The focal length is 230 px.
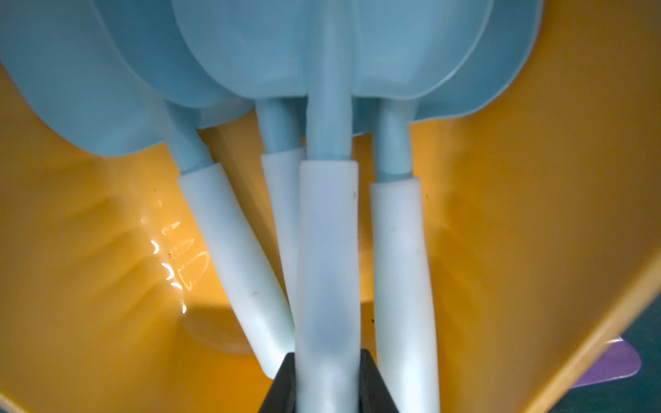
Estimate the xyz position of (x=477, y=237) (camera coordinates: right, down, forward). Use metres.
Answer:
(0.055, 0.007, 0.084)

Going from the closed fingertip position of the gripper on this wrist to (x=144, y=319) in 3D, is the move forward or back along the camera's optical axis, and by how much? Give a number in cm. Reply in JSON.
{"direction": "forward", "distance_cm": 2.1}

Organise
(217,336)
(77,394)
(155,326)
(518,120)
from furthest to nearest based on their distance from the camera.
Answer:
(217,336), (155,326), (77,394), (518,120)

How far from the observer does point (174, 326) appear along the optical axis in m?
0.133

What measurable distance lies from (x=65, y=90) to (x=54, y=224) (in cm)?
4.3

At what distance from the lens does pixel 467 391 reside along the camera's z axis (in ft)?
0.288

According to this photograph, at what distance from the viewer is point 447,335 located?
0.332 feet

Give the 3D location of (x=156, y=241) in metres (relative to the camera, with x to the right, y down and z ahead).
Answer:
(-0.087, 0.011, 0.117)

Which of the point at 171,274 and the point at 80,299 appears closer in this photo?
the point at 80,299

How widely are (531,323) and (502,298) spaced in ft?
0.034

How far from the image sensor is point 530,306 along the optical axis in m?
0.064

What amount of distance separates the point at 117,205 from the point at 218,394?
10.9 cm

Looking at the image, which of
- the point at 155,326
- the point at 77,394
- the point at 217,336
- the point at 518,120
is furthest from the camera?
the point at 217,336

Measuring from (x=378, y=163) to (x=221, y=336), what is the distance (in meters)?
0.138

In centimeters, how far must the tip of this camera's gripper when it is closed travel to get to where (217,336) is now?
8.8

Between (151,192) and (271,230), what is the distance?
0.056 m

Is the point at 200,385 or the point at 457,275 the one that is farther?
the point at 200,385

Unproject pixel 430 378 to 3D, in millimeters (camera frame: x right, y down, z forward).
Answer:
(41, 60, 92)

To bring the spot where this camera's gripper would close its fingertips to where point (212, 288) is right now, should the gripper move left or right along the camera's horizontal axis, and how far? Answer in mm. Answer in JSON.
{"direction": "left", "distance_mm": 67}

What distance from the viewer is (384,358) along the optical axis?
0.093 m

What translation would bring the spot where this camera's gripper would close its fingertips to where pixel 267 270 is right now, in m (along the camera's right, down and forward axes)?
(-0.028, -0.027, 0.013)

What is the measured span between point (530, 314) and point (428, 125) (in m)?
0.067

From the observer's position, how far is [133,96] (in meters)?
0.079

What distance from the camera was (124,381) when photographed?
10.5 cm

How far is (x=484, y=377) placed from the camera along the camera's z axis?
0.263ft

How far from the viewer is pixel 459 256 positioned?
3.69 inches

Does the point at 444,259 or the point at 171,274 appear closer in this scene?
the point at 444,259
